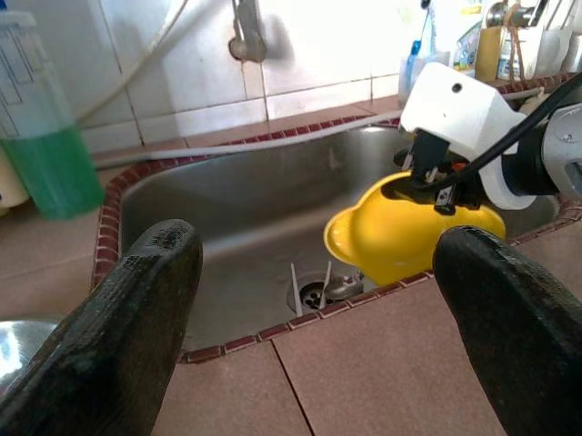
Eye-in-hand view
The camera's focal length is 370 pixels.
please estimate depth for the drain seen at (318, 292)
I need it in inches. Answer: ~17.9 inches
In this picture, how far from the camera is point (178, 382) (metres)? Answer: ~0.187 metres
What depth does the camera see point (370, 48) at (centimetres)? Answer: ~60.0 centimetres
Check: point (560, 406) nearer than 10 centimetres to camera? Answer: Yes
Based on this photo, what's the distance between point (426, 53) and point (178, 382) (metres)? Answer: ~0.537 metres
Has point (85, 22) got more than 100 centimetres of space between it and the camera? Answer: No
